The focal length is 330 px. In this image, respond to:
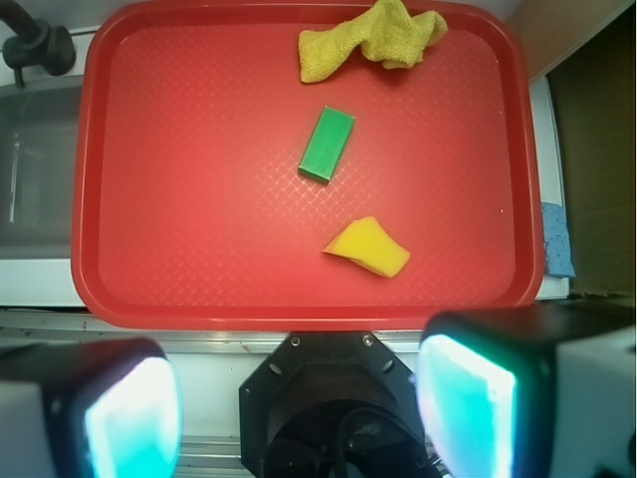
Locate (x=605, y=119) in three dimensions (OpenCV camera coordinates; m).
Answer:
(0.268, -0.109, 0.260)

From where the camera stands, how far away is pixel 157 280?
0.925 ft

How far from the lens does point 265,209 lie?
28.9cm

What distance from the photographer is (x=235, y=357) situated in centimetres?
28.1

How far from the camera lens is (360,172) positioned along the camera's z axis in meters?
0.29

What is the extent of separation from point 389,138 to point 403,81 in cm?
5.9

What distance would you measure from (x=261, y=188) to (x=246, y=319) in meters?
0.11

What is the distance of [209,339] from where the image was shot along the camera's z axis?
0.923 feet

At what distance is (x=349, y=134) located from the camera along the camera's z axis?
0.947ft

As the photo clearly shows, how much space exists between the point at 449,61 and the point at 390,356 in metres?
0.28

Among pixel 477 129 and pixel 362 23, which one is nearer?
pixel 362 23

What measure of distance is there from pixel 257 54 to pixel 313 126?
0.288 ft

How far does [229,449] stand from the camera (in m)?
0.28

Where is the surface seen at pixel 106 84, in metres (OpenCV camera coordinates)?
(-0.183, -0.149, 0.291)

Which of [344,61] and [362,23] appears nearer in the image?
[362,23]

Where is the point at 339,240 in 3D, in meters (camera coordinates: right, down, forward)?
(0.030, -0.003, 0.265)

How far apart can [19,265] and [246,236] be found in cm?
21.3

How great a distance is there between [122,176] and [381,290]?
251 millimetres

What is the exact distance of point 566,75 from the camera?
0.29 meters

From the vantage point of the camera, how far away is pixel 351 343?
0.27 meters
